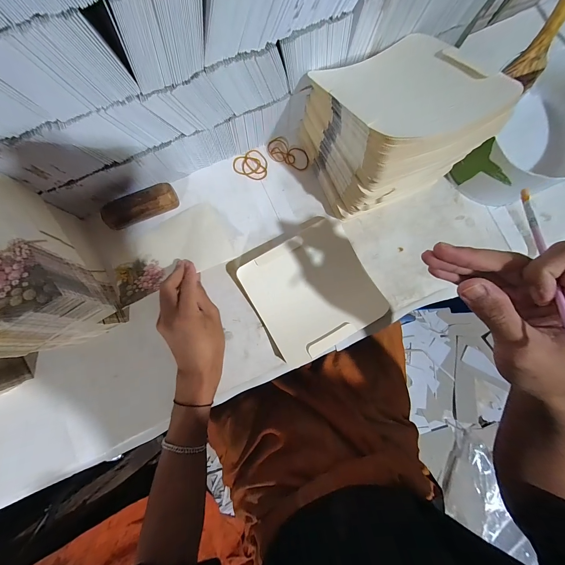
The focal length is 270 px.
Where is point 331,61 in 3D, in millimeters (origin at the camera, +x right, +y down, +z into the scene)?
(61, -273, 328)

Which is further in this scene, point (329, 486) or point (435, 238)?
point (435, 238)

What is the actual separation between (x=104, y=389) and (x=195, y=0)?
1.456 ft

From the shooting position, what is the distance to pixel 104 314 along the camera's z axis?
30.0cm

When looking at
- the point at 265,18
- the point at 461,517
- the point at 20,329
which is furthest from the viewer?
the point at 461,517

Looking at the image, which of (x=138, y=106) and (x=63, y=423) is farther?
(x=63, y=423)

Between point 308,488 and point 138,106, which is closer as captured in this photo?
point 138,106

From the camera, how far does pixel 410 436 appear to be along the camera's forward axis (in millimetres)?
462

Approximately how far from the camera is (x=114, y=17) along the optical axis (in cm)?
19.5

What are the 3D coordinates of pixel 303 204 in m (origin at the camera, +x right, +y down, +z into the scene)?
(0.032, -0.121, 0.409)

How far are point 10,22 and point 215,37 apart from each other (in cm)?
14.7

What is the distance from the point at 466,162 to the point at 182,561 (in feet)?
2.059

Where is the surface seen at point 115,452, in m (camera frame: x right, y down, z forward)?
(-0.230, 0.234, 0.365)

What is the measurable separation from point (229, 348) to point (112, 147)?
0.947ft

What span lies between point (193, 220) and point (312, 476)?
41.4 cm

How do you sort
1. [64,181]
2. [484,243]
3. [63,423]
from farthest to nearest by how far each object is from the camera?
[484,243], [63,423], [64,181]

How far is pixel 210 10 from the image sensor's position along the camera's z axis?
22.2 centimetres

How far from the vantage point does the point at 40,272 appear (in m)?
0.217

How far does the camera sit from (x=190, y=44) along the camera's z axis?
0.777 feet

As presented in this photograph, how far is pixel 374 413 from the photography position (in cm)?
45.3

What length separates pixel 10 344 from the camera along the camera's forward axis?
8.58 inches

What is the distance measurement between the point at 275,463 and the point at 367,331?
0.249 m

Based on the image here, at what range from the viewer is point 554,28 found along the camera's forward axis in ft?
1.024
